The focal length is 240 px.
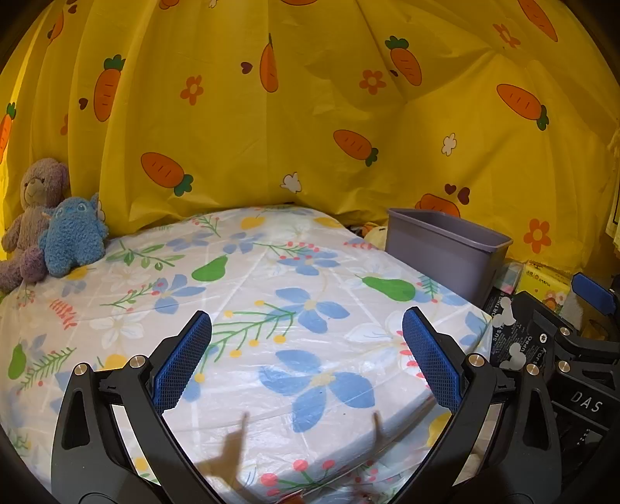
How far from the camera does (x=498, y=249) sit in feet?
0.898

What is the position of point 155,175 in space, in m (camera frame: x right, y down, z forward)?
(-0.397, -0.186, 0.506)

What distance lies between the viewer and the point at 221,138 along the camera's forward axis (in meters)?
0.501

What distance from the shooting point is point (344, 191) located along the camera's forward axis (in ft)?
2.389

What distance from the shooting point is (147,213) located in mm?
484

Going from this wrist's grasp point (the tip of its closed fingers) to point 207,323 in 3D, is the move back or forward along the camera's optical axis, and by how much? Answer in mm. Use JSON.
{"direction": "back", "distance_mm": 29}

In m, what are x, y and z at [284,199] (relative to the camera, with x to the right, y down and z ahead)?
(-0.061, -0.131, 0.636)

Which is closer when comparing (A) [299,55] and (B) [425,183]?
(A) [299,55]

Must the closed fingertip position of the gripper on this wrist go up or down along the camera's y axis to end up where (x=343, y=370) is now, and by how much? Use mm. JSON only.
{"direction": "down", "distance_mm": 86}

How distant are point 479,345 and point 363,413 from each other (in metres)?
0.219

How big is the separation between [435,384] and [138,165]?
2.171ft

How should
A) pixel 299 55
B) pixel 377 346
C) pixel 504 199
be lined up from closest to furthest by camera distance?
pixel 377 346, pixel 504 199, pixel 299 55

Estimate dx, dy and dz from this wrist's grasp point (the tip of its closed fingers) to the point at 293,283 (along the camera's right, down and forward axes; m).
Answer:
(-0.019, 0.019, 0.217)

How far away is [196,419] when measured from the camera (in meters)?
0.144

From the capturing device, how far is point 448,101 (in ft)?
1.630

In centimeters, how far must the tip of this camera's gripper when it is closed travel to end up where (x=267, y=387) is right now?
11.4

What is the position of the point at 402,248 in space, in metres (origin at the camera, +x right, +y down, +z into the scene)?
(0.175, 0.002, 0.407)

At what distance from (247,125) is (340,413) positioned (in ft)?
1.826

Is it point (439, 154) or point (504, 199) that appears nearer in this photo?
point (504, 199)

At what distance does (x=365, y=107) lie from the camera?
2.047ft

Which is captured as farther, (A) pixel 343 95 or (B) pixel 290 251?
(A) pixel 343 95

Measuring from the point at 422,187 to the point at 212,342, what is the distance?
68.9cm

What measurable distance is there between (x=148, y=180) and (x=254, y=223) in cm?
31.6

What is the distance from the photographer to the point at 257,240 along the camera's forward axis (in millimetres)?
482

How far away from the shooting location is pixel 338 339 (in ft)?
0.803

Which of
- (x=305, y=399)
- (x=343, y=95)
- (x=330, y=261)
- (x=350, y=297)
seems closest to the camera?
(x=305, y=399)

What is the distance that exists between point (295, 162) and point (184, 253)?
14.04 inches
